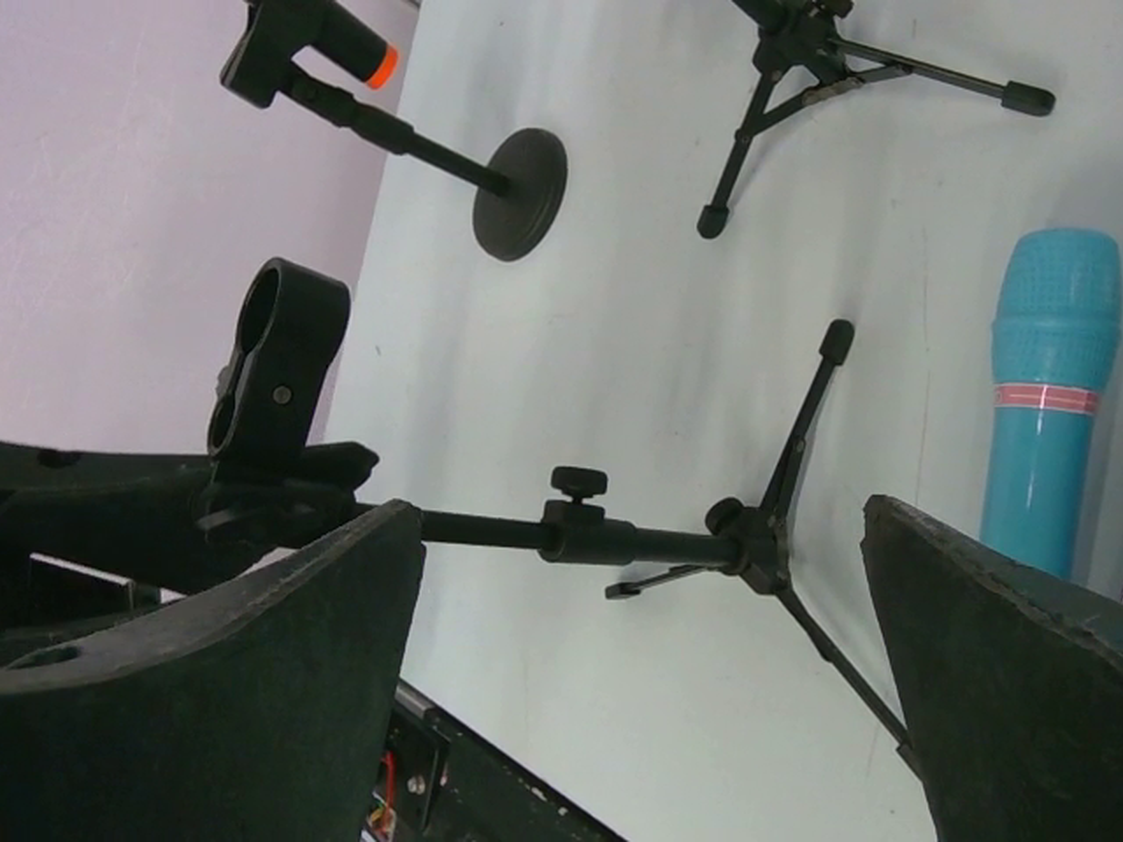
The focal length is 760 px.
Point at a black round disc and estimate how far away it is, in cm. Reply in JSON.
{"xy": [511, 218], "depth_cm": 61.3}
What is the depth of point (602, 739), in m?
0.460
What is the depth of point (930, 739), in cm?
11.5
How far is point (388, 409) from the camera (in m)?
0.729
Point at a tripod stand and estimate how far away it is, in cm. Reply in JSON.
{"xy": [801, 42], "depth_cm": 36.3}
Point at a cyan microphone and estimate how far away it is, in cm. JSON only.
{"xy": [1055, 346], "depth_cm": 28.1}
